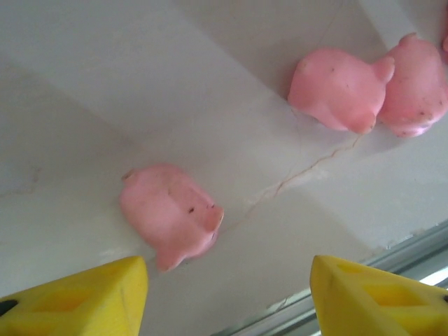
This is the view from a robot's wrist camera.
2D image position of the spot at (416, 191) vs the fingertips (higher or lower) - Higher.
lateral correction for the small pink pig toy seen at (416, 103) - Right.
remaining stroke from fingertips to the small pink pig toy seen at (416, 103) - 55 mm.
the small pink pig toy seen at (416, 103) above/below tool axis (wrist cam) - Up: 45 mm.
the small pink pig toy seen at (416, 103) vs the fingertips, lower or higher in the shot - Higher.
